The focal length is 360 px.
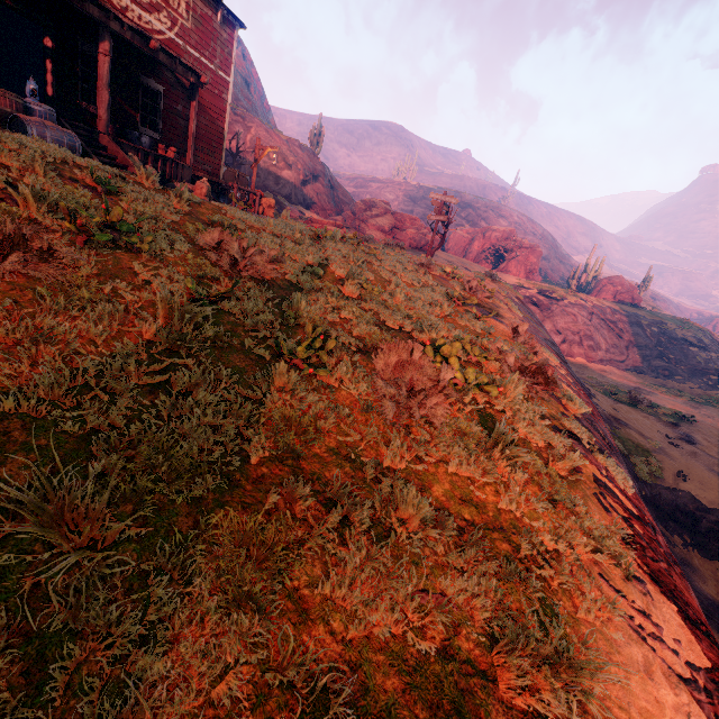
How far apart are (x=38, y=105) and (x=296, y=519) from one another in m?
10.4

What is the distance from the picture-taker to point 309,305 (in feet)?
18.9

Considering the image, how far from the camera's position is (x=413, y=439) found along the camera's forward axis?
382 cm

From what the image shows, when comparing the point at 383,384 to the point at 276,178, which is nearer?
the point at 383,384

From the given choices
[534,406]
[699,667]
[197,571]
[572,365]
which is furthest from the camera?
[572,365]

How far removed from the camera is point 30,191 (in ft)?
13.9

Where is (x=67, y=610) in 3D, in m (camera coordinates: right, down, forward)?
(-1.29, 1.12, 1.60)

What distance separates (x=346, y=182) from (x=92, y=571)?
248 feet

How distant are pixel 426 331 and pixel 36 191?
18.3ft

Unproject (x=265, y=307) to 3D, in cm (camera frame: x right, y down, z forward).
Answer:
(-131, -73, 502)

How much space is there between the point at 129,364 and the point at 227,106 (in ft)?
57.3

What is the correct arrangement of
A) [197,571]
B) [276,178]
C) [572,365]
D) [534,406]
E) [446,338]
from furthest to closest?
1. [276,178]
2. [572,365]
3. [446,338]
4. [534,406]
5. [197,571]

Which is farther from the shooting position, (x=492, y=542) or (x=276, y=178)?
(x=276, y=178)

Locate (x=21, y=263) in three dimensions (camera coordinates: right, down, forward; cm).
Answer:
(-317, -90, 338)

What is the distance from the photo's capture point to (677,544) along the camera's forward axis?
1205cm

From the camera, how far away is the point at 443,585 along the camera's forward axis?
258 cm

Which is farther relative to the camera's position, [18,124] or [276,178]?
[276,178]

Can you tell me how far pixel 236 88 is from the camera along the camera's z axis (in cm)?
3928

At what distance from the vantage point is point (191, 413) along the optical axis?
298cm

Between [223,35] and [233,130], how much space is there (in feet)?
58.1

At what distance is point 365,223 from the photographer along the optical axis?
3164cm

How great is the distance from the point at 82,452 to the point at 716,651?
19.7 ft

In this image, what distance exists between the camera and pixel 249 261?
218 inches
